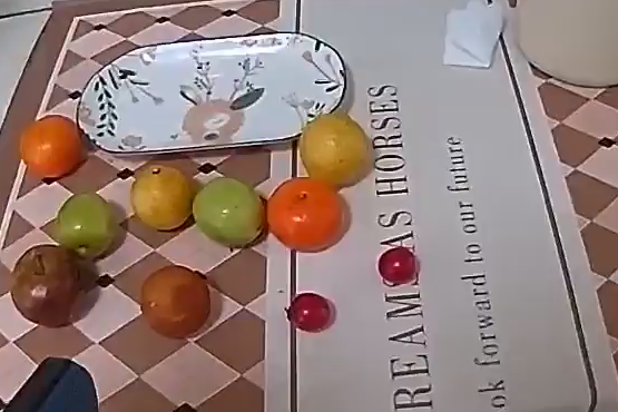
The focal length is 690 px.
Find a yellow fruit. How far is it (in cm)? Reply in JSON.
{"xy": [337, 151], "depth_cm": 58.5}
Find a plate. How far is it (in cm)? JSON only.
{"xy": [232, 91], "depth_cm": 69.0}
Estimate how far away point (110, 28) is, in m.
0.78
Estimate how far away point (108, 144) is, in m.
0.63
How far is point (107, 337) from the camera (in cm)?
52.1
